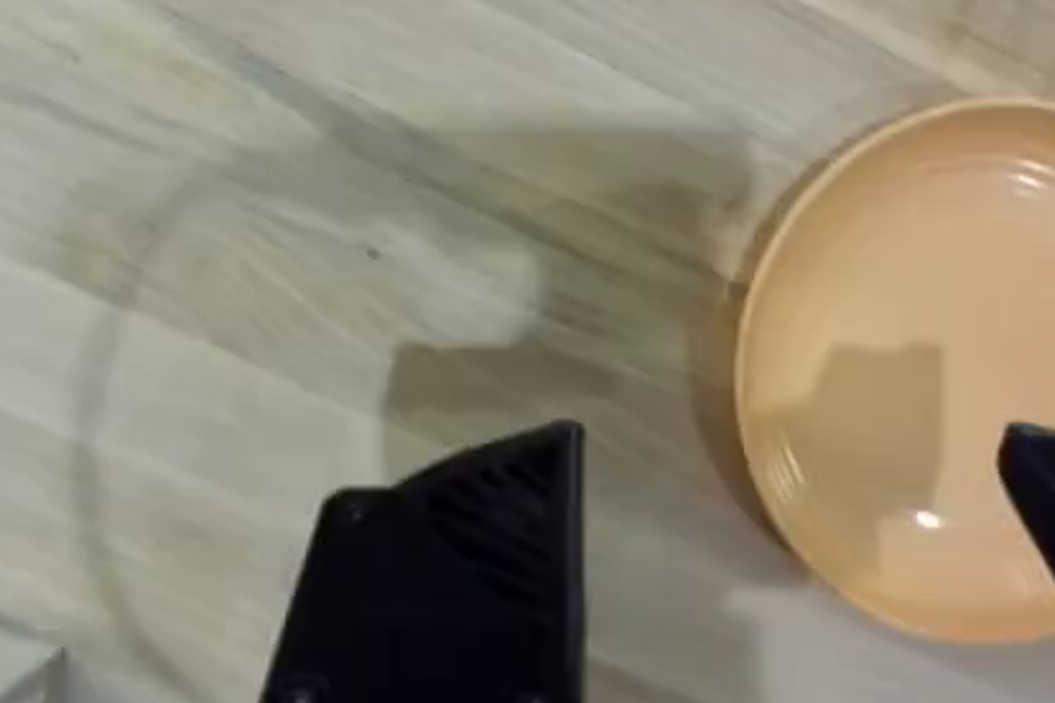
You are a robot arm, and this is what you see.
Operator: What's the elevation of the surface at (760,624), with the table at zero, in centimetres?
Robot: It's 0.0 cm up.
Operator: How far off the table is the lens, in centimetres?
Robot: The camera is at 31.7 cm.
